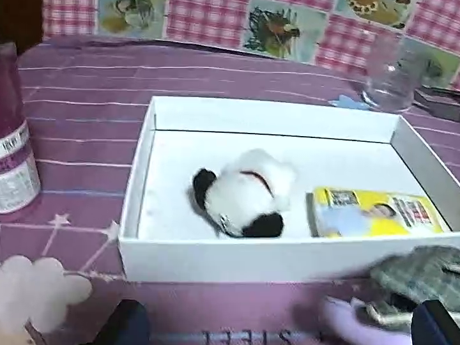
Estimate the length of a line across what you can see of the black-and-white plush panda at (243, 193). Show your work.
True size ~ 7.1 cm
Opposite edges: (193, 193), (290, 193)
Size in the image = 290 - 193 = 97 px
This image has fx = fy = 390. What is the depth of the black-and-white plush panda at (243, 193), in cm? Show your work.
Depth = focal length * true size / size in the image = 390 * 7.1 / 97 = 28.5 cm
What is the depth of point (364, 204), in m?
0.300
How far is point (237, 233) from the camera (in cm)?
26.4
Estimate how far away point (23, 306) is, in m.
0.203
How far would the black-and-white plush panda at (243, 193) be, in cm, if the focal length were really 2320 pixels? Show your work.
Depth = focal length * true size / size in the image = 2320 * 7.1 / 97 = 169.8 cm
